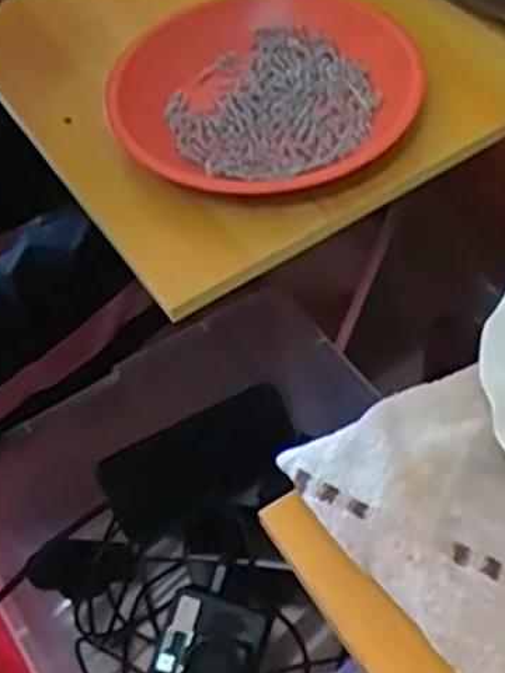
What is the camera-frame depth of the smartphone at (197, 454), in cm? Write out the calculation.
Opposite edges: (112, 509), (290, 419)
Real size across the line of sight ≈ 17.1 cm
Apparent size = √((290 − 112)² + (509 − 419)²) = 199 px
Focal length ≈ 870 px
Depth = focal length × real size ÷ apparent size = 870 × 17.1 ÷ 199 = 74.8 cm
